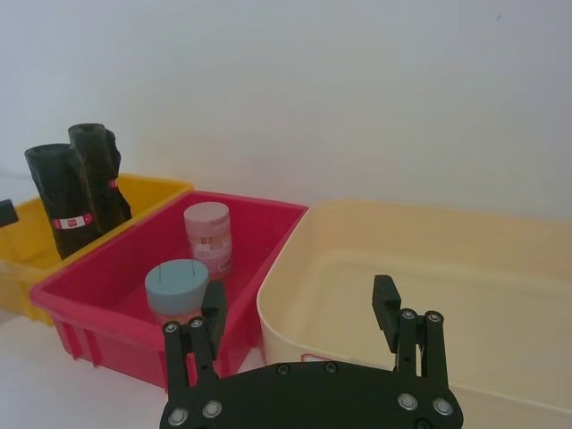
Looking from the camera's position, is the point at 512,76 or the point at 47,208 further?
the point at 512,76

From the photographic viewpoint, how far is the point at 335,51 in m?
0.433

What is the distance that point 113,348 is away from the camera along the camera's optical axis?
274 millimetres

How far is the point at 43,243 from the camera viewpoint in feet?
1.456

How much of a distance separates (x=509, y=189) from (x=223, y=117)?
399 mm

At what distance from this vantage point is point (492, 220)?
0.392 metres

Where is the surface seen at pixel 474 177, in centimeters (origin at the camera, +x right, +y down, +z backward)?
(23.8, -4.7, -44.4)

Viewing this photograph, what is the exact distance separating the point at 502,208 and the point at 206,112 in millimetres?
432

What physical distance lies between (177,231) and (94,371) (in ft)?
0.620

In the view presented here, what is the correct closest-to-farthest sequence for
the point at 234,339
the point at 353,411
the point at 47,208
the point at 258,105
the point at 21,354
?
1. the point at 353,411
2. the point at 234,339
3. the point at 21,354
4. the point at 47,208
5. the point at 258,105

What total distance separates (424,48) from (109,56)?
0.462 m

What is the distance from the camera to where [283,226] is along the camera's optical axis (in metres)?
0.436

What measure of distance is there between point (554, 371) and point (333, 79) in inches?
15.05

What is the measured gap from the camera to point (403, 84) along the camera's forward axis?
425 mm

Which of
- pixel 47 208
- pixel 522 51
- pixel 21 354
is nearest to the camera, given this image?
pixel 21 354

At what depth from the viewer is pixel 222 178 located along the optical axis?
0.563 m

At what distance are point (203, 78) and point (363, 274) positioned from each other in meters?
0.353

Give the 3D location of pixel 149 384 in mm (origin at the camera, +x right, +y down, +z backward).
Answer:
(-114, 141, -288)

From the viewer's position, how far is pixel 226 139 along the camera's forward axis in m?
0.533

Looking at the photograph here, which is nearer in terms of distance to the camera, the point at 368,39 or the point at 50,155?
the point at 50,155

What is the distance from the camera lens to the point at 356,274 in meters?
0.417

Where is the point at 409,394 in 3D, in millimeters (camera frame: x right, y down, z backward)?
(36, 54, -104)

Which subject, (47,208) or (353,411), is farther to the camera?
(47,208)
